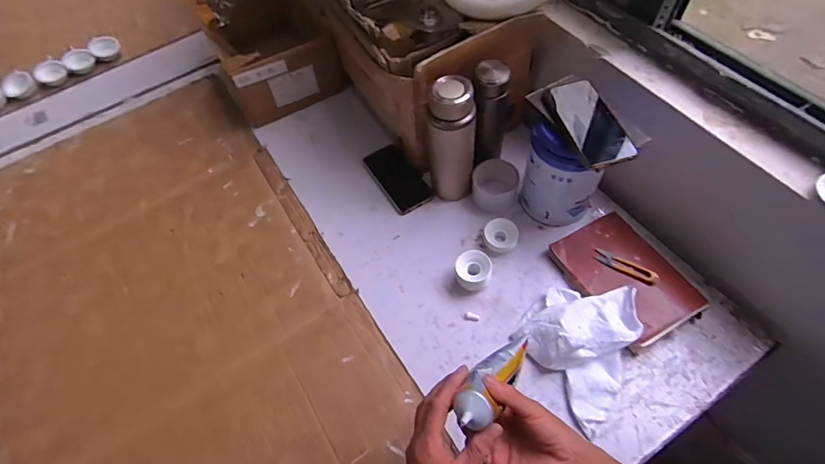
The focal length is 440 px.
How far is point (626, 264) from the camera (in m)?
0.695
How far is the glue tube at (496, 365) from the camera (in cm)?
42.6
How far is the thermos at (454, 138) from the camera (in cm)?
75.5
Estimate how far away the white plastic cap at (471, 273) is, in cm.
73.4
